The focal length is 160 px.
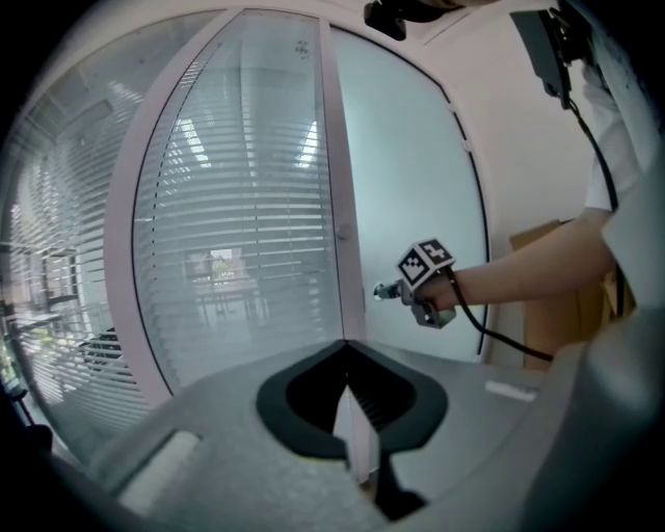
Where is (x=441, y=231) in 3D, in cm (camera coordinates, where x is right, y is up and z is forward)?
(35.5, 10.9, 46.5)

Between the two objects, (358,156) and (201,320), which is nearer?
(201,320)

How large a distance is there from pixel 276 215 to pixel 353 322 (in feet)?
0.849

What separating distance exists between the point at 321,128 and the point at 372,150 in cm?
15.1

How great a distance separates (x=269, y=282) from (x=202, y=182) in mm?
217

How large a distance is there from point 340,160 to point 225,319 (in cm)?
38.5

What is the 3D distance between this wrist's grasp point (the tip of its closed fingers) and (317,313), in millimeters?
189

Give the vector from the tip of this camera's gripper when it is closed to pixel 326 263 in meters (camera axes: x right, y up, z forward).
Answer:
(-0.025, 0.053, 0.187)

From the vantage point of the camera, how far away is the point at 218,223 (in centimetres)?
22.2

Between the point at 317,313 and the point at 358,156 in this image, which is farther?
the point at 358,156

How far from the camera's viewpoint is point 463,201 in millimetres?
550

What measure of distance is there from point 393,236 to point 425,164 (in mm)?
329

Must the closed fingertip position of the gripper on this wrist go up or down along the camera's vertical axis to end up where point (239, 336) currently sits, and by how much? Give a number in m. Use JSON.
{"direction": "down", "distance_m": 0.074}

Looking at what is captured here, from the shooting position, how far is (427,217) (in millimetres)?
437

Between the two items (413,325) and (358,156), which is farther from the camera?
(413,325)

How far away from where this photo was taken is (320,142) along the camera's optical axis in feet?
0.952

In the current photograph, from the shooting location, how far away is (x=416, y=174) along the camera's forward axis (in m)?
0.425

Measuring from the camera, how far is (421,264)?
0.266 metres

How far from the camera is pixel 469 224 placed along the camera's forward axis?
56.0cm

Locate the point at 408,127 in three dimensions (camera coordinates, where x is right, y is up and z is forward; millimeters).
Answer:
(265, 494, 429)

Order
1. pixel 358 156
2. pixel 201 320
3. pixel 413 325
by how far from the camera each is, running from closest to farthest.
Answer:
pixel 201 320
pixel 358 156
pixel 413 325

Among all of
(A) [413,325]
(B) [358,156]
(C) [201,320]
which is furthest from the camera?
(A) [413,325]

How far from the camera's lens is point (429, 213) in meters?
0.442

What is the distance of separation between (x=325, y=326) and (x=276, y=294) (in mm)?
114

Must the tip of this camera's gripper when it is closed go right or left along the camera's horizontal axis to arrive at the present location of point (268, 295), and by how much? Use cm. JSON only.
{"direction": "left", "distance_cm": 12.5}

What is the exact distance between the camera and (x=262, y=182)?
0.818 ft

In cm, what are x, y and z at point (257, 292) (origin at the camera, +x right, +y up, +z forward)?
(-13.5, -5.0, 24.9)
